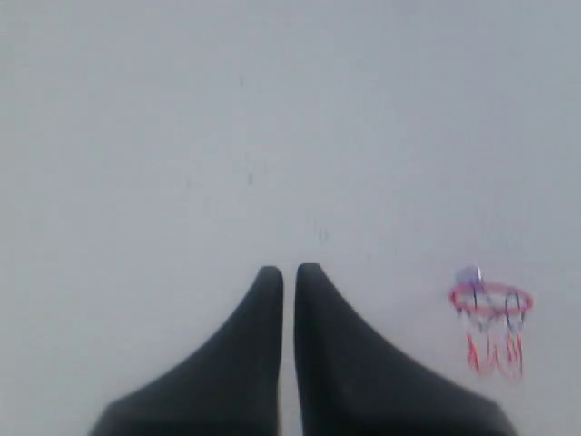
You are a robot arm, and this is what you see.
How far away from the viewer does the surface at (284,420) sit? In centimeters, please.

64.4 cm

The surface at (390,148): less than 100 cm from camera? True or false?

true

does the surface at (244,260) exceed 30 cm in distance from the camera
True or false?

true

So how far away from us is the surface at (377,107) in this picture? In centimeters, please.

68.1 cm

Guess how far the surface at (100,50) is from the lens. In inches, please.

26.4 in

